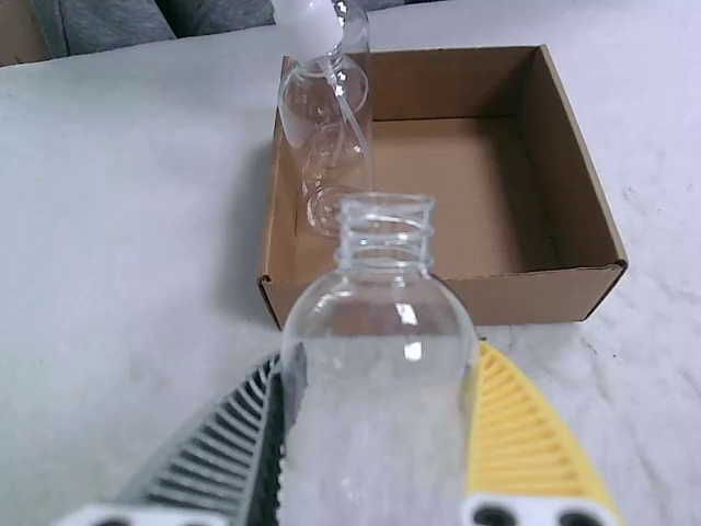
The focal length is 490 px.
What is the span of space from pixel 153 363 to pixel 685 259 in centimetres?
28.2

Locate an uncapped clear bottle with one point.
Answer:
(378, 317)

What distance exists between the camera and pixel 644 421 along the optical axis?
0.730 feet

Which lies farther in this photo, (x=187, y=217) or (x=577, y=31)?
(x=577, y=31)

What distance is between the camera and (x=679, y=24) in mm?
384

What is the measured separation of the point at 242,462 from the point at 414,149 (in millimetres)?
254

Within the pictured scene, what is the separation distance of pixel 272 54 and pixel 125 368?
0.246m

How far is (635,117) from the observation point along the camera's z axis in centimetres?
32.8

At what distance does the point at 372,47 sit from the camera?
0.367 m

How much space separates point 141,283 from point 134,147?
4.04 inches

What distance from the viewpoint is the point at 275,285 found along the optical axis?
213mm

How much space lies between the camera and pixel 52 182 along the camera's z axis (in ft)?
0.983

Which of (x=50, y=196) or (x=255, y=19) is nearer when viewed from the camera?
(x=50, y=196)

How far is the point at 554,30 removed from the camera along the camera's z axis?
1.247 ft

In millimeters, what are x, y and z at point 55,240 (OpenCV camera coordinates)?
(-166, -13, 277)

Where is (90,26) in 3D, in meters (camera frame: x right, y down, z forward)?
(-0.194, -0.176, 0.368)

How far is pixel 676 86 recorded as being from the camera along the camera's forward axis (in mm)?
345

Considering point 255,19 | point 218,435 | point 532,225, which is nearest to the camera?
point 218,435
